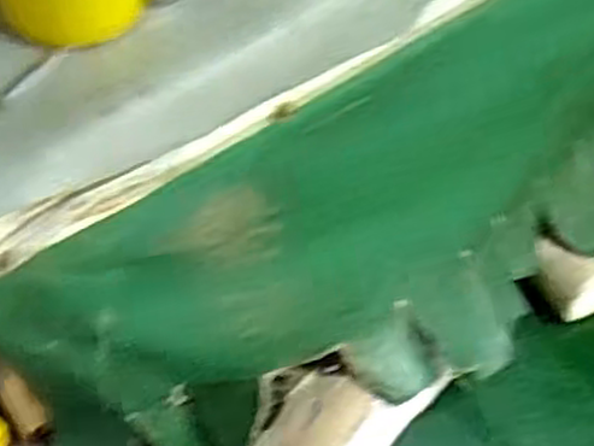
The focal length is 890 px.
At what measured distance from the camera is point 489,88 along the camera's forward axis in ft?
2.53

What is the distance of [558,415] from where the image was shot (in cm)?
87.3

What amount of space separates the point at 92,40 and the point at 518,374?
1.777ft

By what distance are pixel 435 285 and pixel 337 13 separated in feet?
0.95

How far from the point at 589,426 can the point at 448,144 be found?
1.012 feet

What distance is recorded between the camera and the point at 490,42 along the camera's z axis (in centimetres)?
74.8

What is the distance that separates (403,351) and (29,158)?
39.0 centimetres

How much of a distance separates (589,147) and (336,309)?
325 mm

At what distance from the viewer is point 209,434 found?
2.477 ft

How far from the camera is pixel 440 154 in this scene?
766 millimetres

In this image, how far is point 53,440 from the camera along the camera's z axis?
72.1cm

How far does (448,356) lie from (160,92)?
0.39 meters

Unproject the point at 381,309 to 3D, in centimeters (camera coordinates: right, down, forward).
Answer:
(6.6, 7.2, 75.9)

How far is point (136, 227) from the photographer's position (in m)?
0.57

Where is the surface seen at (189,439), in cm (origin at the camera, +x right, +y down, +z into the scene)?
(-9.1, 18.2, 73.6)

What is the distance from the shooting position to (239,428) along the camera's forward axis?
2.478ft

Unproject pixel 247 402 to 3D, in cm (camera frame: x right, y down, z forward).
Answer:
(-4.3, 15.2, 75.3)

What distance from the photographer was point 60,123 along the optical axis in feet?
1.56
